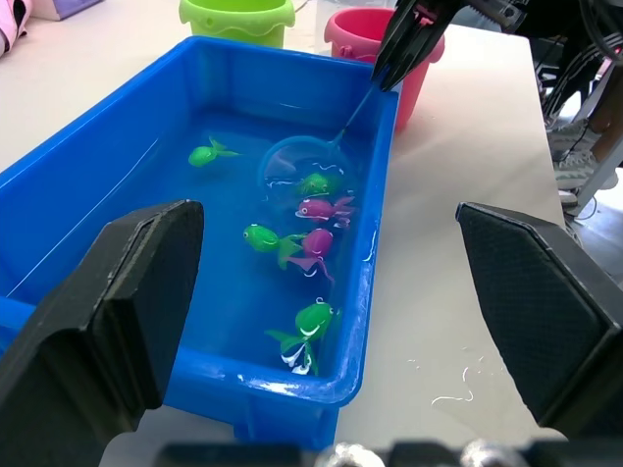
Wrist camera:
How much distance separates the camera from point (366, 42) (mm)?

294

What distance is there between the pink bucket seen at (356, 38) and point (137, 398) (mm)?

305

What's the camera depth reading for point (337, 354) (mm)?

138

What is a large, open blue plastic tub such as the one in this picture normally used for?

It is normally used for holding water or storing items.

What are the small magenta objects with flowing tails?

They are toy fish.

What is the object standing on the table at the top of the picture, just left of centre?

A light green bucket.

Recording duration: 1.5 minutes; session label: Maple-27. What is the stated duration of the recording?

The stated duration of the recording is 1.5 minutes.

